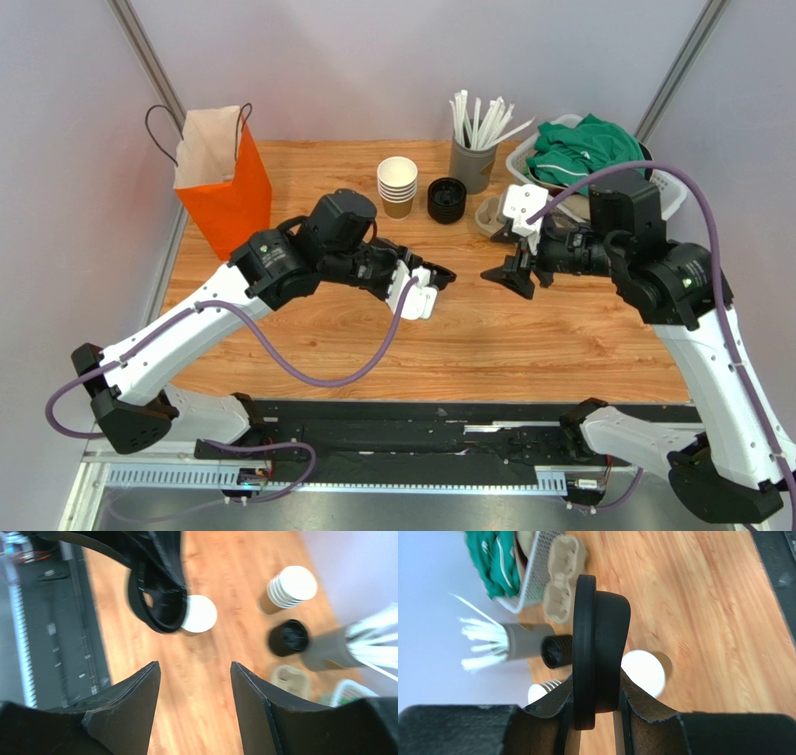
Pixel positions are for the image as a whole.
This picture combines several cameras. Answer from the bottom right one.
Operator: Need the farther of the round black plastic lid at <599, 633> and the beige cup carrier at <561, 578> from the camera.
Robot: beige cup carrier
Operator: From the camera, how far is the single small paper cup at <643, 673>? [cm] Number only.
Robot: 35.3
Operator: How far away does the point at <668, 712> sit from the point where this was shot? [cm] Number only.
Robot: 7.0
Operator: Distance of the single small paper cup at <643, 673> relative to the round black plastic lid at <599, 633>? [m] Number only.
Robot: 0.279
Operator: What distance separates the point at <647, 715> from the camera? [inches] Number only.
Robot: 2.4
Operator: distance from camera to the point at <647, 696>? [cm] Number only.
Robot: 8.8
